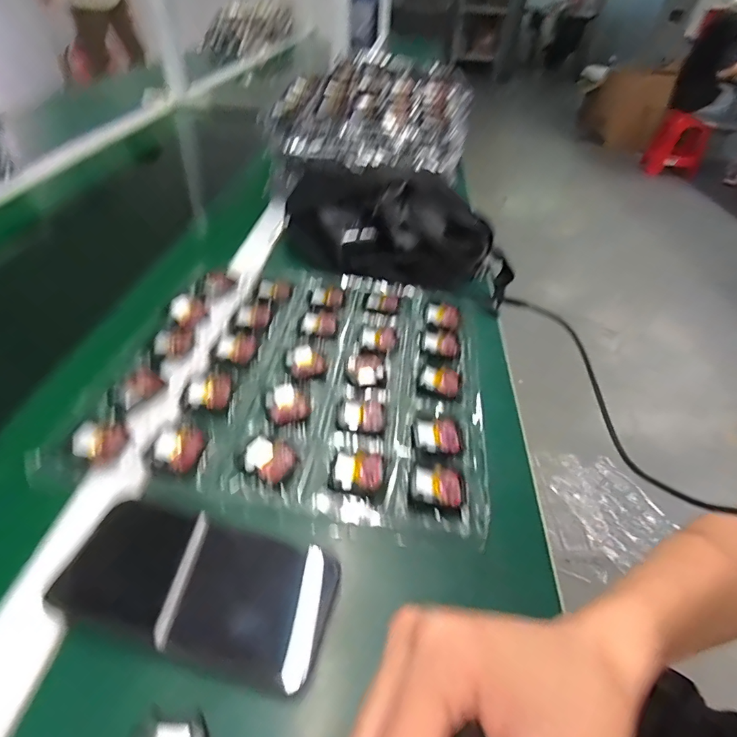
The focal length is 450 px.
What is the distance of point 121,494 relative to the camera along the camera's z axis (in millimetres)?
311

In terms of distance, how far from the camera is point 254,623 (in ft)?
0.860

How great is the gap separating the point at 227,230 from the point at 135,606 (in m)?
1.376

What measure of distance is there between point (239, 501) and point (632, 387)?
59.25 inches

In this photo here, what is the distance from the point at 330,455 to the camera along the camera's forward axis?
0.357m

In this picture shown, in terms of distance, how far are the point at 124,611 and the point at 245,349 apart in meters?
0.241

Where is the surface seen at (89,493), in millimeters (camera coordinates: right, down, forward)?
(-196, 88, 315)

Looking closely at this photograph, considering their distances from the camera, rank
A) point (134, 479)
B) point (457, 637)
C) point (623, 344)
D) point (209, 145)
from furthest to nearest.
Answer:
point (623, 344) > point (209, 145) > point (134, 479) > point (457, 637)

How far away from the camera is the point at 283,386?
0.405 m

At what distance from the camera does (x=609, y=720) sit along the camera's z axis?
0.537 feet

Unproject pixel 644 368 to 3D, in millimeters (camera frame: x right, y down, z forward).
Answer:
(956, -1, 1550)

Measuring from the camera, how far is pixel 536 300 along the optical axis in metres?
2.752

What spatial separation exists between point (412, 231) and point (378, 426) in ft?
0.883

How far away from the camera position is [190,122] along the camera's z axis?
1.246m

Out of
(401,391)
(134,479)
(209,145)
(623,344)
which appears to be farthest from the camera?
(623,344)

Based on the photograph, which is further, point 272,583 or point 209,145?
point 209,145

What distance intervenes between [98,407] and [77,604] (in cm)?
16.8

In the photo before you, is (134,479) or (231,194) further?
(231,194)

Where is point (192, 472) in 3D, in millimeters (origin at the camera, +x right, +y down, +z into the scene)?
(-132, 78, 335)

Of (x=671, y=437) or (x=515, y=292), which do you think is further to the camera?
(x=515, y=292)

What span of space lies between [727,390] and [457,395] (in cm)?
154.2

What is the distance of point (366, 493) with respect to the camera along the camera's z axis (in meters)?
0.329

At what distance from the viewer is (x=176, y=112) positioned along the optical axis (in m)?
1.228
